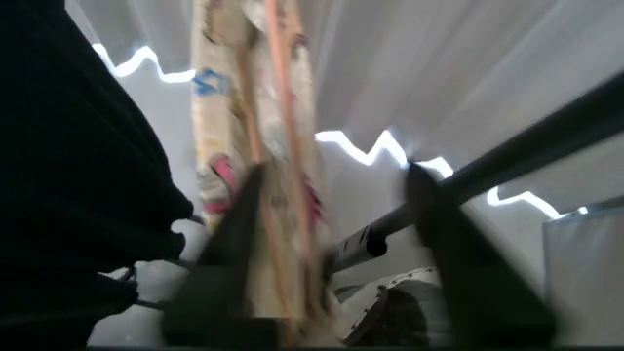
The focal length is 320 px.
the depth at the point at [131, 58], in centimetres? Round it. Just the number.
119
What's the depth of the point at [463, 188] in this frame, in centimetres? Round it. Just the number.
21
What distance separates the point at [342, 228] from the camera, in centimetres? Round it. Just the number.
114
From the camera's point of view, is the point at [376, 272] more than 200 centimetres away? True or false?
false
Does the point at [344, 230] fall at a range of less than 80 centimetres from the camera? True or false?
false
